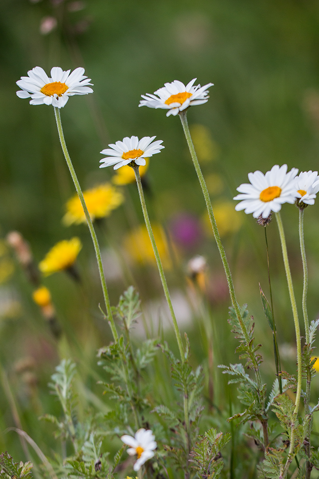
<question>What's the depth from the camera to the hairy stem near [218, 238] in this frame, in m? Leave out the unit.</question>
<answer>0.295</answer>
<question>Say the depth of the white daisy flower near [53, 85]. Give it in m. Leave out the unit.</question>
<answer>0.300</answer>
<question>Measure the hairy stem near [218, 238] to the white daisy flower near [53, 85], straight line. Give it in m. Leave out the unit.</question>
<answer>0.109</answer>
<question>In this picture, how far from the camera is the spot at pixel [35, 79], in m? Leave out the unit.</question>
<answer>0.303</answer>
